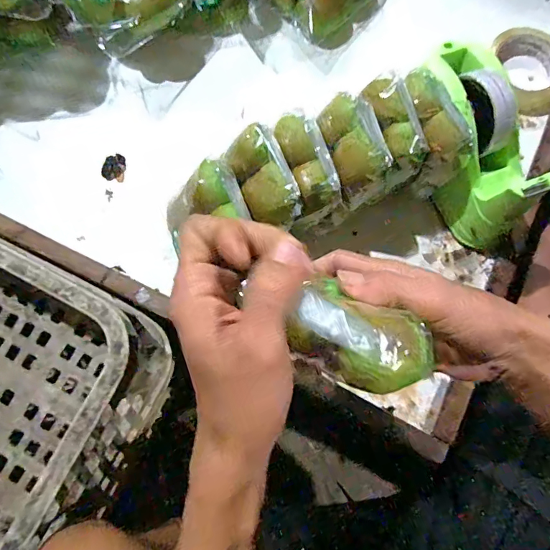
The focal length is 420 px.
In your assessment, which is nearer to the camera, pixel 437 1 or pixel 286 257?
pixel 286 257

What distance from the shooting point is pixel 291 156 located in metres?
0.396

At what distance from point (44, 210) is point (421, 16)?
53.3cm

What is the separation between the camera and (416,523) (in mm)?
386

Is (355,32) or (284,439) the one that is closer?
(284,439)

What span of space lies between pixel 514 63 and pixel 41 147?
599mm

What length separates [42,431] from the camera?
0.433m

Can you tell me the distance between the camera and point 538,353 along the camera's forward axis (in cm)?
25.8

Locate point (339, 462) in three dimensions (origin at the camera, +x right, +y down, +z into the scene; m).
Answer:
(0.060, 0.176, 0.411)

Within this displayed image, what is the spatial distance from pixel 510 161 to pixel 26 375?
0.543 meters

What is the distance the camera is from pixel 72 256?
17.73 inches

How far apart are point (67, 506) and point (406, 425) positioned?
12.60 inches

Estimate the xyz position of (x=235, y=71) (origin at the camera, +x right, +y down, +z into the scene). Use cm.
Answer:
(-4.9, -25.3, 51.0)

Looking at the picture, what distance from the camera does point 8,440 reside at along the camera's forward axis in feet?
1.417

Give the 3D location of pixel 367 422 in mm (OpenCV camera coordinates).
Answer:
(91, 146, 431)

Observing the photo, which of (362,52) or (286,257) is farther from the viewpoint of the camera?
(362,52)

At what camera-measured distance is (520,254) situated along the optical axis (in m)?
0.479

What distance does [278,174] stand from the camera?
0.372 m

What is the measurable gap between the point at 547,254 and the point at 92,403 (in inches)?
20.70

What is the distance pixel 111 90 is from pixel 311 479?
0.480m

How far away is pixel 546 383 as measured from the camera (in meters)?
0.262

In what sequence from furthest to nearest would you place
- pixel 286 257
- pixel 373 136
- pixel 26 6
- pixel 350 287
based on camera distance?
1. pixel 26 6
2. pixel 373 136
3. pixel 350 287
4. pixel 286 257

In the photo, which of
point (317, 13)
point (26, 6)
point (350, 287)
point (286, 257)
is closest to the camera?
point (286, 257)
